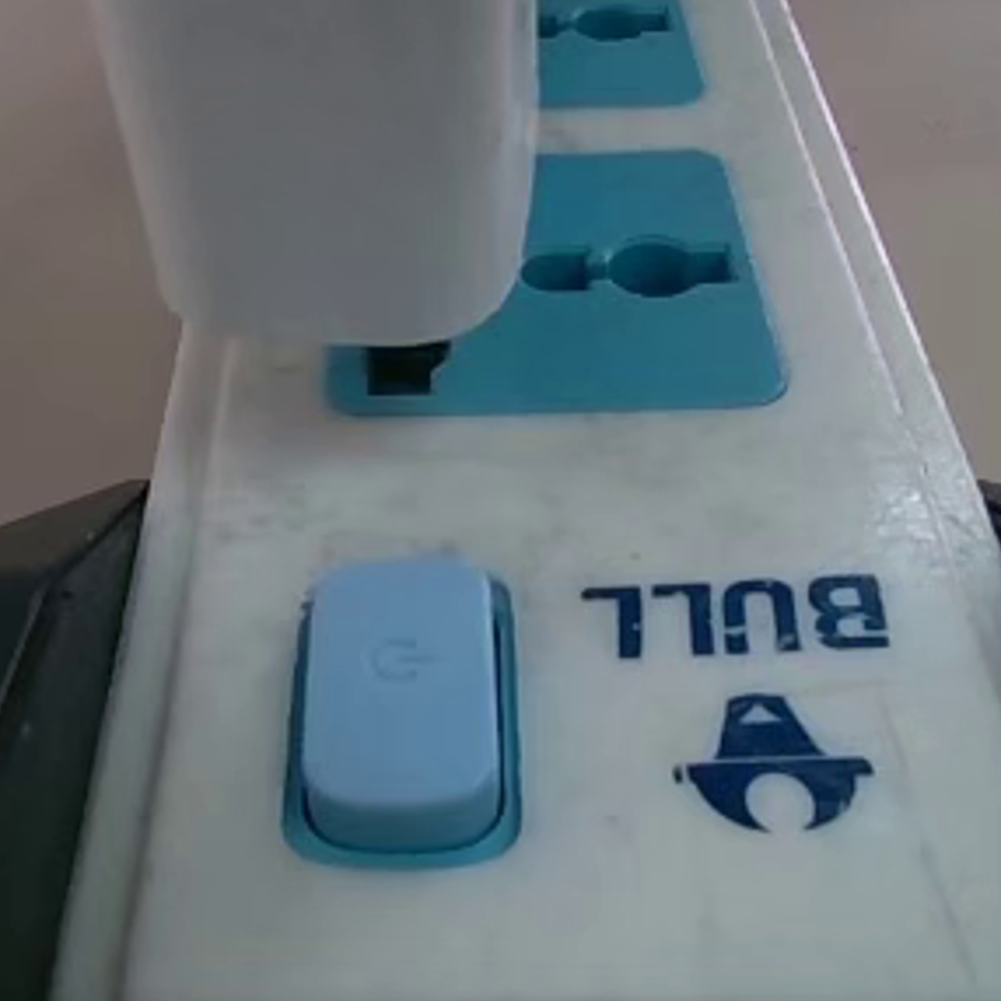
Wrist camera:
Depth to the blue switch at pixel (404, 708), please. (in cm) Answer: 7.6cm
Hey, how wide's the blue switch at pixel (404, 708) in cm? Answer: 1.1cm
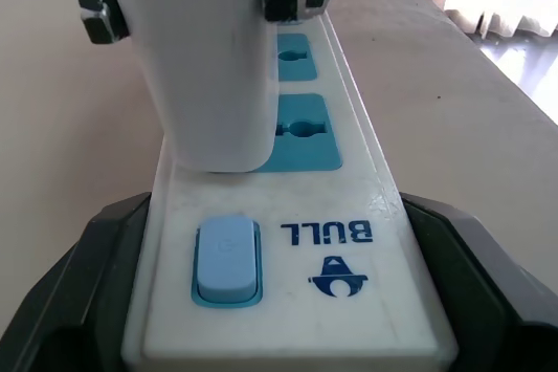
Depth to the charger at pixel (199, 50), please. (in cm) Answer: 6.3cm
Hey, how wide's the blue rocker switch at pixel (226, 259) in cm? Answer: 1.2cm
